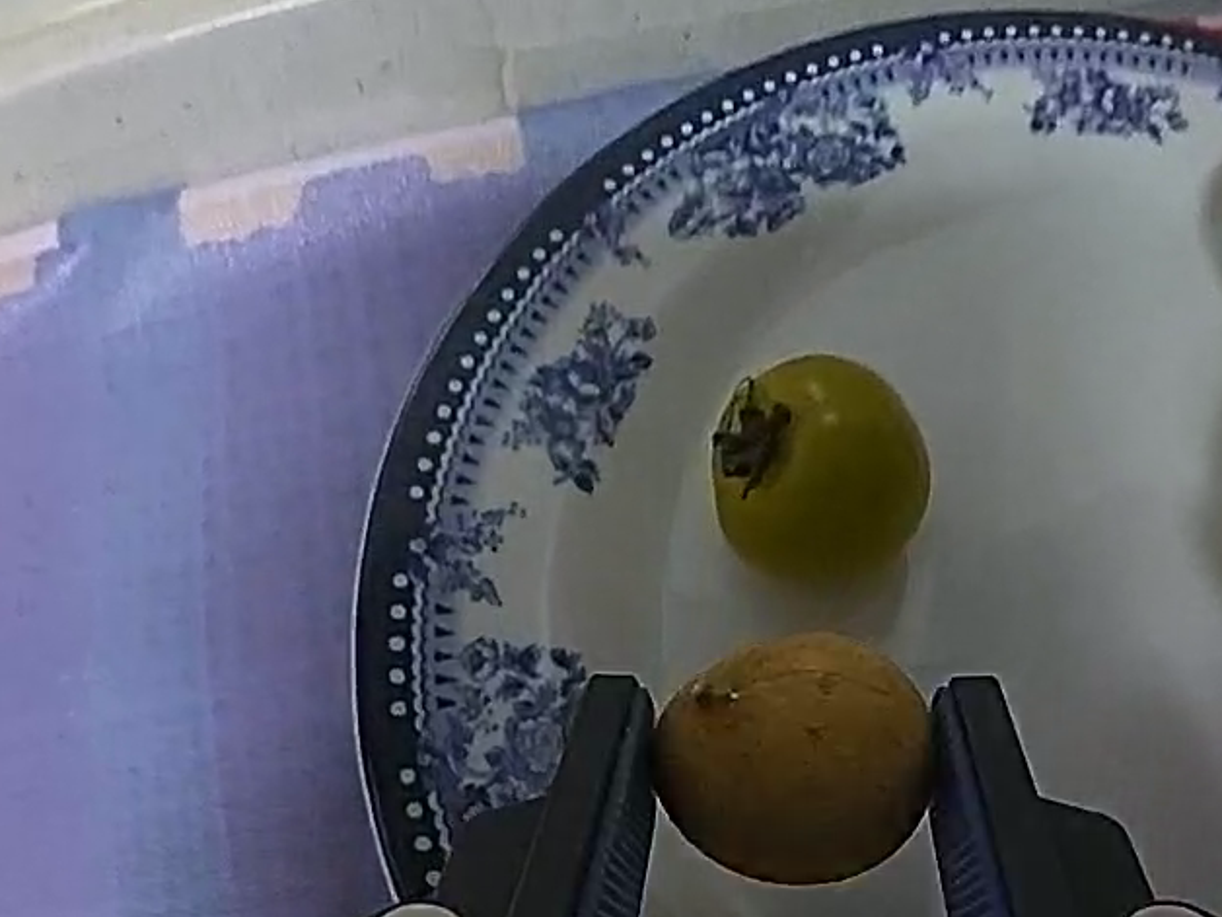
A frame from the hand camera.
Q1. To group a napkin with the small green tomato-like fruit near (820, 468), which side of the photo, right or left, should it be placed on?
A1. Right

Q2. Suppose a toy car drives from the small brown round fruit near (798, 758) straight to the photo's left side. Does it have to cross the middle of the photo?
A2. Yes

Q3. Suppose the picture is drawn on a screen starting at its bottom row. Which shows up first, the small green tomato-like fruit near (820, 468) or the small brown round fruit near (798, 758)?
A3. The small brown round fruit

